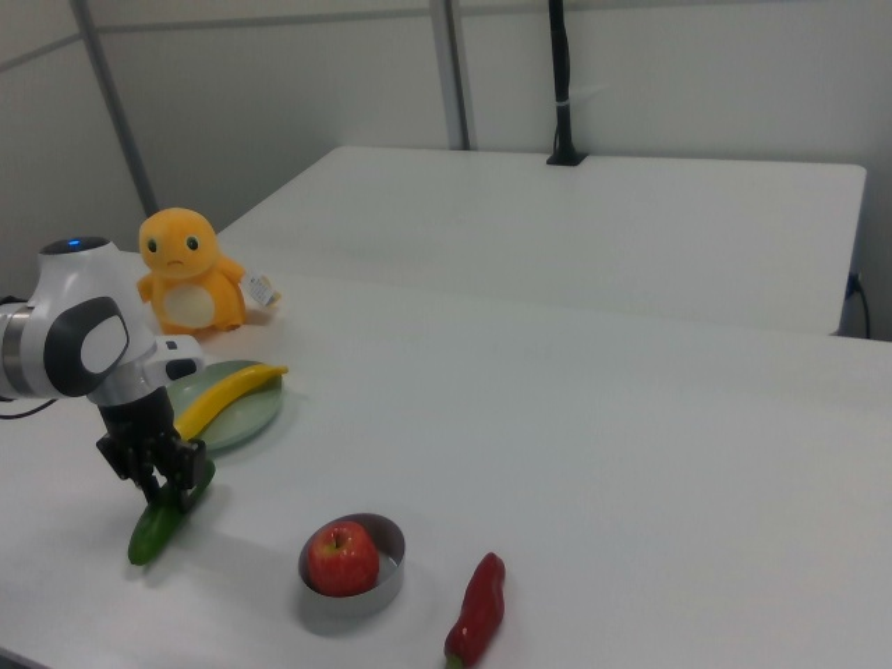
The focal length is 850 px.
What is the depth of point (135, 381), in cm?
92.3
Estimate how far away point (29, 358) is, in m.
0.793
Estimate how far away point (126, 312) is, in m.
0.893
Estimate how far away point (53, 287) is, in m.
0.828
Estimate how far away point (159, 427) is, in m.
0.966
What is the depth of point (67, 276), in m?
0.837
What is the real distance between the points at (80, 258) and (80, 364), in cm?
11.3
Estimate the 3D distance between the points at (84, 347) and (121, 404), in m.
0.159
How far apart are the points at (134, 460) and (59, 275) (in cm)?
26.7
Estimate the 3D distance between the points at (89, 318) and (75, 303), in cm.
2.2
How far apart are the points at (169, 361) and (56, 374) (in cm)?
15.5
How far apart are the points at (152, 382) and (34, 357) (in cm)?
15.9
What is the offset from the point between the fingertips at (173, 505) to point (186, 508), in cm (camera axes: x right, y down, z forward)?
2.2, -0.1, -2.0
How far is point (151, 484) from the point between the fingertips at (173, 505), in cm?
3.8
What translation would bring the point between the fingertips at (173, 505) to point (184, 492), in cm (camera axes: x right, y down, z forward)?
2.4, -2.2, -3.2
